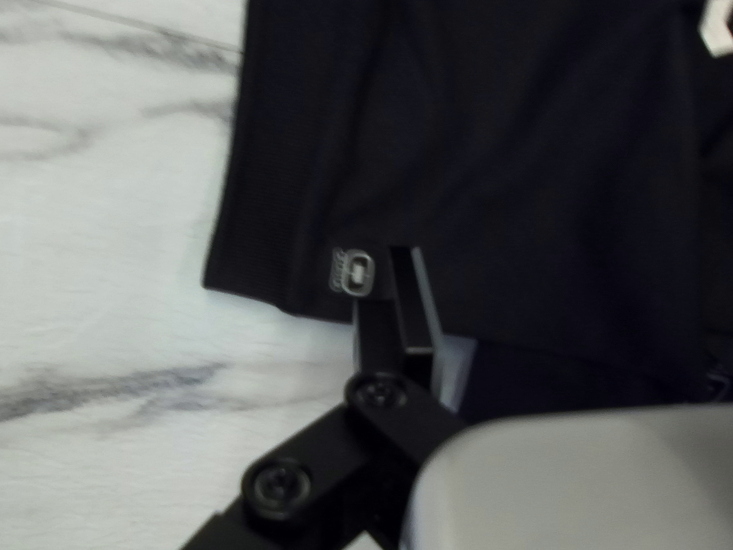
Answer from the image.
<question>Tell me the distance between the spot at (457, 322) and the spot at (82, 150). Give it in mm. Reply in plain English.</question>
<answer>It comes to 162 millimeters.</answer>
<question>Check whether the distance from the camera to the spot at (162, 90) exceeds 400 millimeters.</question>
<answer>No</answer>
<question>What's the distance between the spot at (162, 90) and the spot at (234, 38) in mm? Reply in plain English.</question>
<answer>28 millimeters or so.</answer>
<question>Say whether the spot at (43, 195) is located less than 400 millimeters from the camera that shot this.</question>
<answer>Yes</answer>
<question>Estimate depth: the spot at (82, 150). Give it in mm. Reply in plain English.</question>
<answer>It's 210 millimeters away.</answer>
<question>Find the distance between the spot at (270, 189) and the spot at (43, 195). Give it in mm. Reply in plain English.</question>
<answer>Around 76 millimeters, point to point.</answer>
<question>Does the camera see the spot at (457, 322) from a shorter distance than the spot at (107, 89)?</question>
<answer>No</answer>
